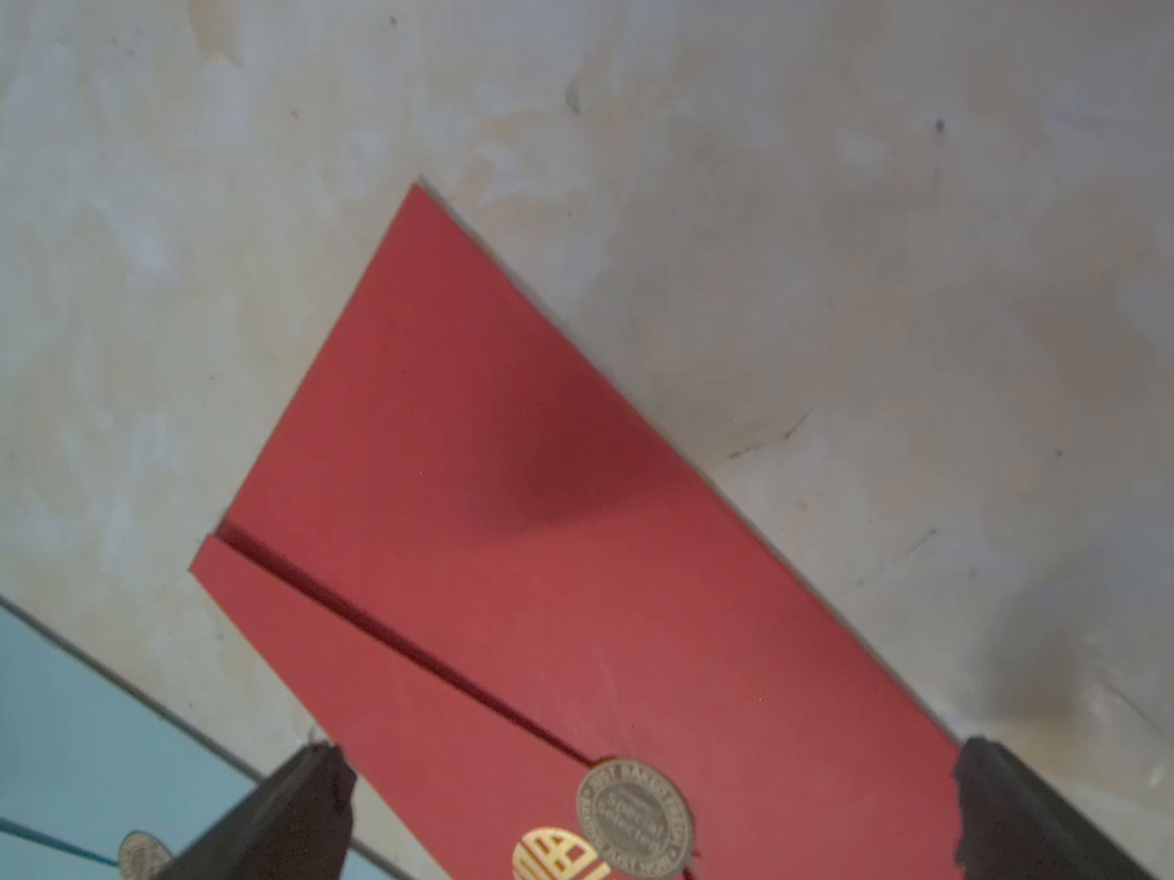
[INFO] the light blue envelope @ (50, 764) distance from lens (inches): 7.5
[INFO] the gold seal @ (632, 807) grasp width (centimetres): 2.6
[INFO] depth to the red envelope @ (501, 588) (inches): 5.1
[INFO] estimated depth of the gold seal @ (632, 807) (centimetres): 12.9
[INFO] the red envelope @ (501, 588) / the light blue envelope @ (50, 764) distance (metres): 0.177
